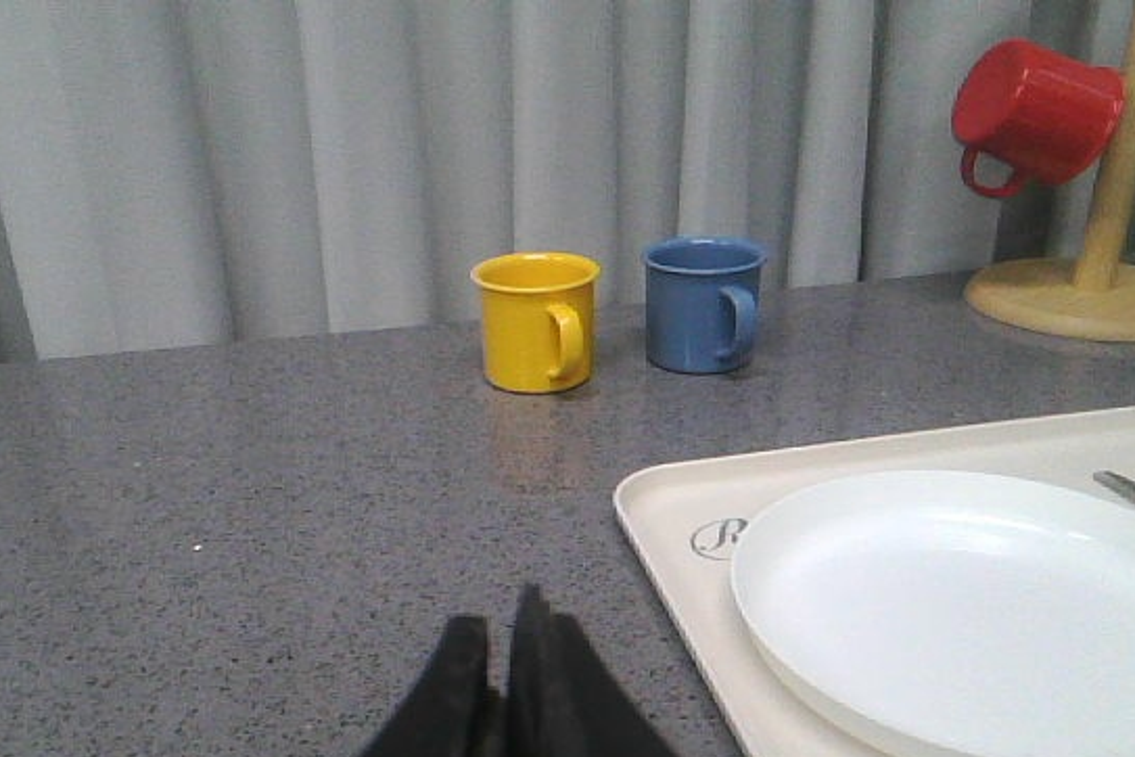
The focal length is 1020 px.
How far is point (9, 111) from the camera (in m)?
0.631
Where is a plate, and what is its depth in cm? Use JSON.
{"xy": [983, 626], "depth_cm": 38.5}
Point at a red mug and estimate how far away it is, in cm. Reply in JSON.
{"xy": [1039, 109], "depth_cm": 61.6}
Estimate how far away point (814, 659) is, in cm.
37.2
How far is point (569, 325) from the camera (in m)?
0.580
